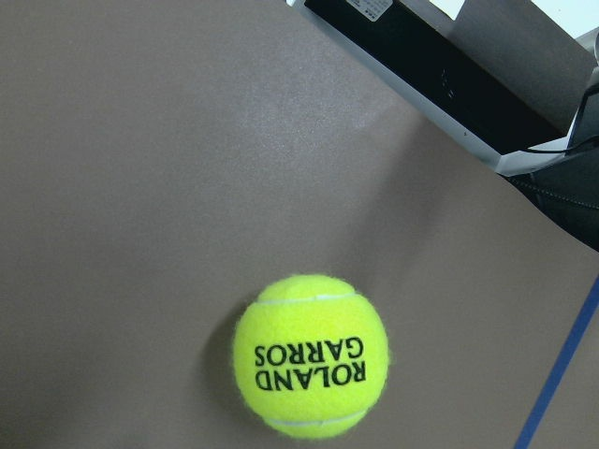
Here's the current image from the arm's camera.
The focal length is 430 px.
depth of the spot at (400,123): 26 cm
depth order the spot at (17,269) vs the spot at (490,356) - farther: the spot at (490,356)
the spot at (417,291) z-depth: 26 cm
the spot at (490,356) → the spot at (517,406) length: 4 cm
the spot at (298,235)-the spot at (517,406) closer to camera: the spot at (298,235)
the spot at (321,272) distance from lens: 24 cm
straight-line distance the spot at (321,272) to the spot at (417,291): 6 cm
